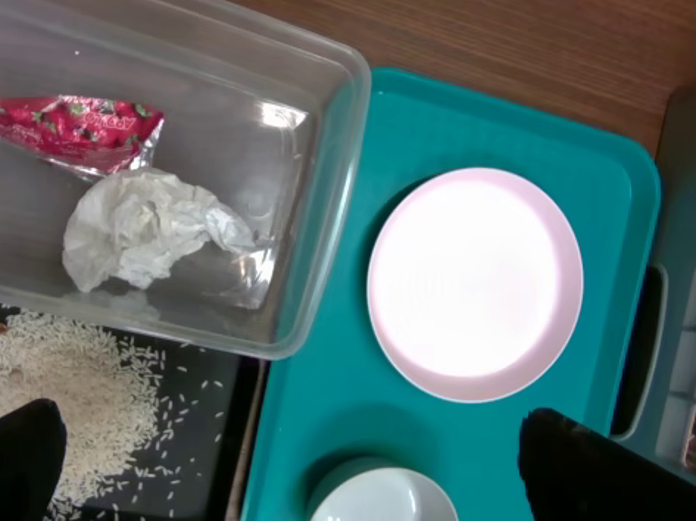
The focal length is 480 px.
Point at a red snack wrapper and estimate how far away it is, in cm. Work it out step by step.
Position in the image: (91, 133)
Opposite edges: (46, 157), (53, 96)
Apparent size = sqrt((53 - 46)**2 + (157 - 96)**2) = 61 px
Actual size ~ 4.1 cm
Depth = focal length * actual size / apparent size = 480 * 4.1 / 61 = 32.3 cm
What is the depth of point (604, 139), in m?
0.404
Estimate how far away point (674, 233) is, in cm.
39.9
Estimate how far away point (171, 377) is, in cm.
36.1
